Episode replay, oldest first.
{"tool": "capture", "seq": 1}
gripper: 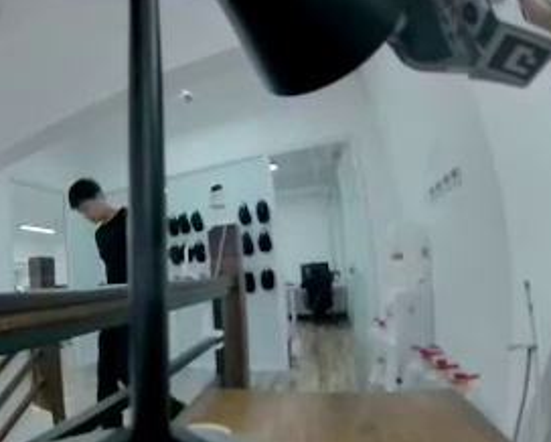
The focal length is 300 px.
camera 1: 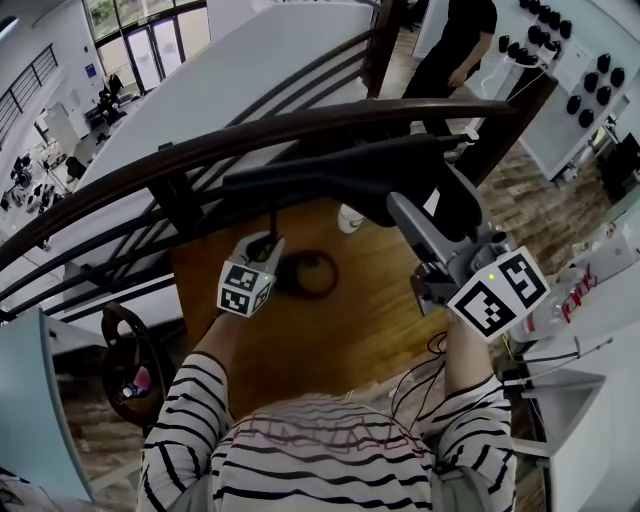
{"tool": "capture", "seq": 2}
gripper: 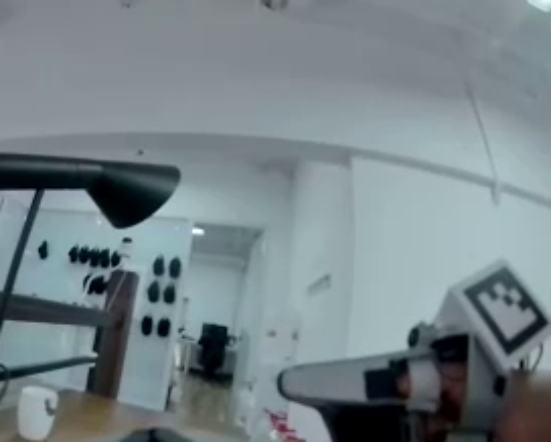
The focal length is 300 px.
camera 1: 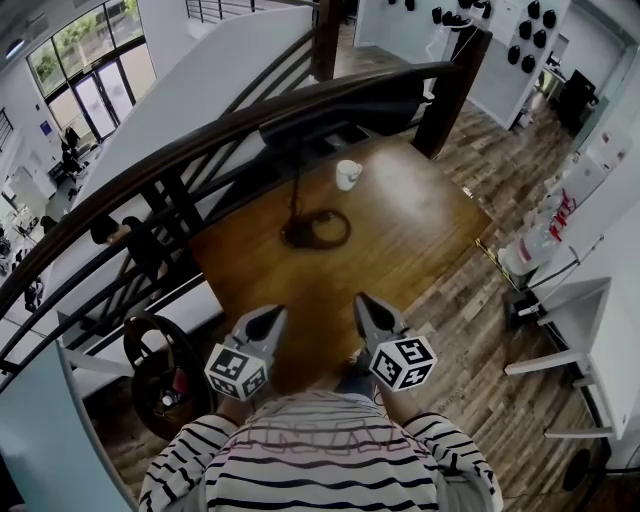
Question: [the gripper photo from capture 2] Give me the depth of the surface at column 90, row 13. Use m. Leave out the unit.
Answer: 2.33

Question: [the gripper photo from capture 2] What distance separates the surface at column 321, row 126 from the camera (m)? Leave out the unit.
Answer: 2.14

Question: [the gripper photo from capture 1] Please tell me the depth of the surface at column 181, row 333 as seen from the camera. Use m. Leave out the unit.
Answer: 3.50

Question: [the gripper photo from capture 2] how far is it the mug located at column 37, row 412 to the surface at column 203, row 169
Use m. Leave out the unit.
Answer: 3.95

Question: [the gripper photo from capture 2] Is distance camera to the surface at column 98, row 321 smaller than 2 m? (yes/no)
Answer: yes

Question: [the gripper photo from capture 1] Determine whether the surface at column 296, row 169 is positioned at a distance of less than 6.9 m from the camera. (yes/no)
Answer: yes

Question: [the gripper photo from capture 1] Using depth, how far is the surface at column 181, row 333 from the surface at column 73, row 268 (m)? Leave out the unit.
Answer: 1.67

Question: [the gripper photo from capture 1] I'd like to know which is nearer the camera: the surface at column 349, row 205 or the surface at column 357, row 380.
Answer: surface at column 357, row 380

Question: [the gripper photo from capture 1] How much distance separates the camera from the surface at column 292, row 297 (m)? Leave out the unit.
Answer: 5.12

